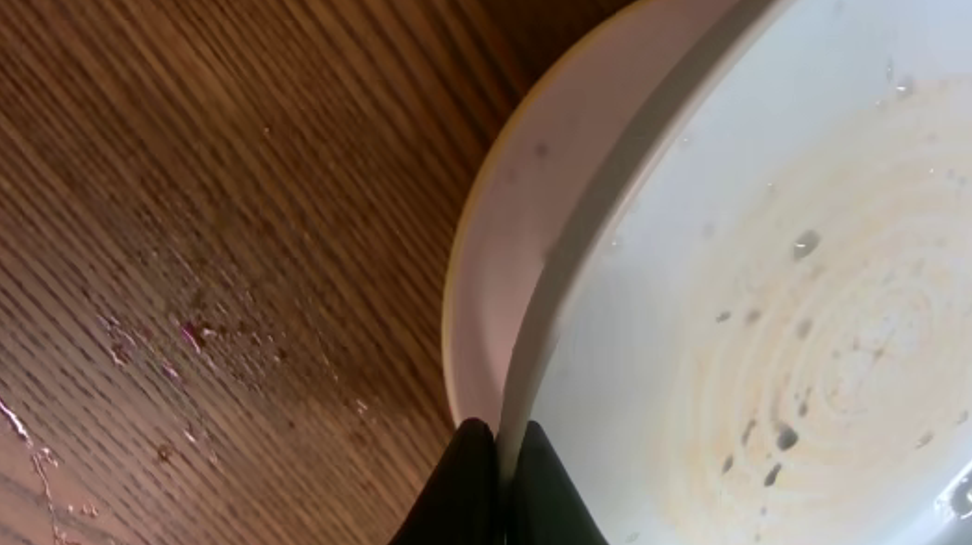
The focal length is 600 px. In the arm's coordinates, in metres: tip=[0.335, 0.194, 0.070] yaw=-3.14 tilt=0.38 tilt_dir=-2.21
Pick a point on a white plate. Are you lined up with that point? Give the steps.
White plate: pixel (804, 347)
Spot straight below the gripper: (446, 345)
Gap right in the picture ≈ 0.061 m
Gap up in the picture ≈ 0.010 m
Picture right, in the arm's axes = (cos(yaw), sin(yaw)) = (cos(-3.14), sin(-3.14)) = (-1.000, -0.002)
Picture up, in the arm's axes = (-sin(yaw), cos(yaw)) = (0.002, -1.000)
Move = gap right × picture right + gap up × picture up = 0.061 × (-1.000, -0.002) + 0.010 × (0.002, -1.000) = (-0.061, -0.010) m
New position = tip + move = (0.335, 0.194) + (-0.061, -0.010) = (0.274, 0.184) m
Distance to move = √((-0.061)² + (-0.010)²) = 0.062 m
Lined up (within 0.02 m)? 0.062 ≥ 0.02, so no
